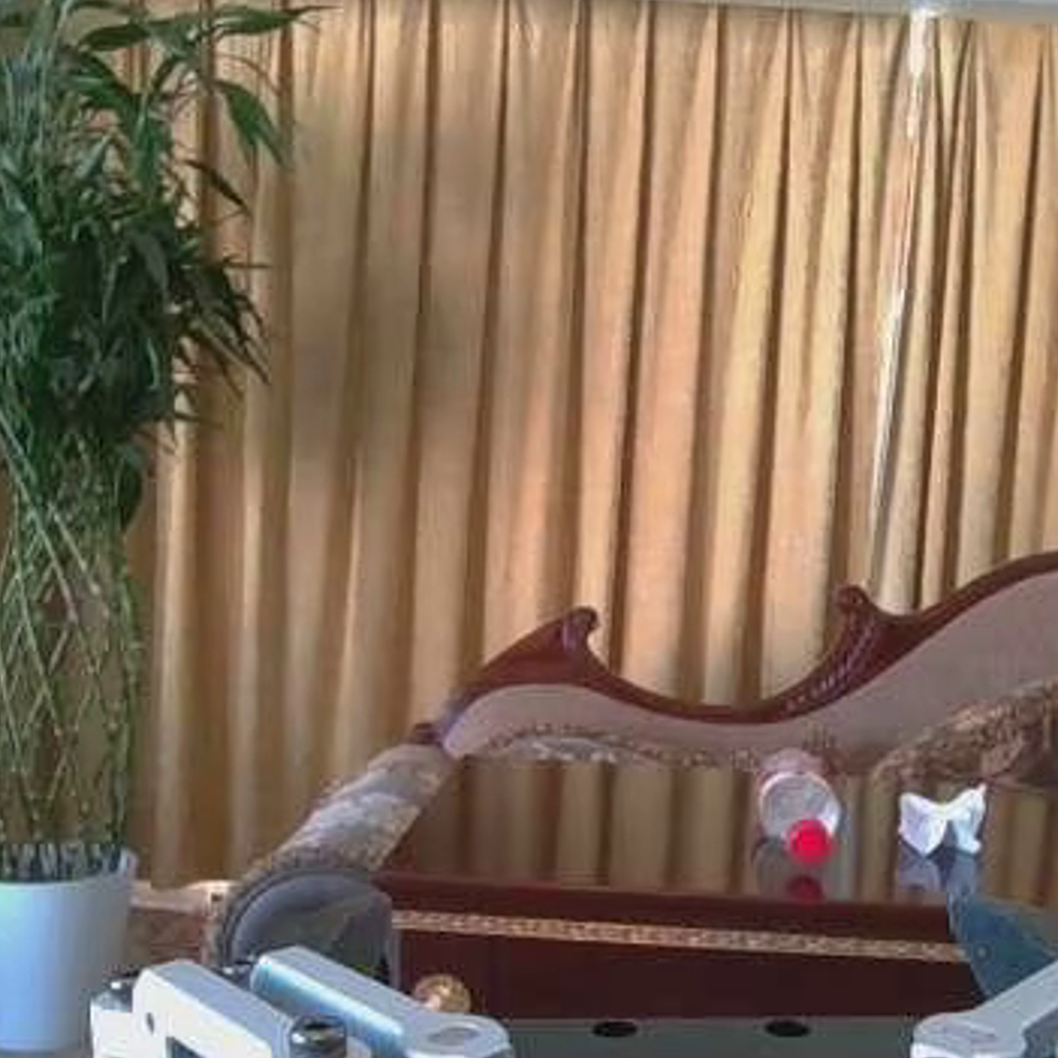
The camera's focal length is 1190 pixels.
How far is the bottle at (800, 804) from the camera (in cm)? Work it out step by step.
Actual size ≈ 6.9 cm
Edge pixels: (758, 804), (839, 804)
Size in the image = 839 − 758 = 81 px
Distance from the camera = focal length × actual size ÷ size in the image = 1190 × 6.9 ÷ 81 = 101.4 cm
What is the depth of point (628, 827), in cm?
105.0
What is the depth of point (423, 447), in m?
2.973
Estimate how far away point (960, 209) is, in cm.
294.6
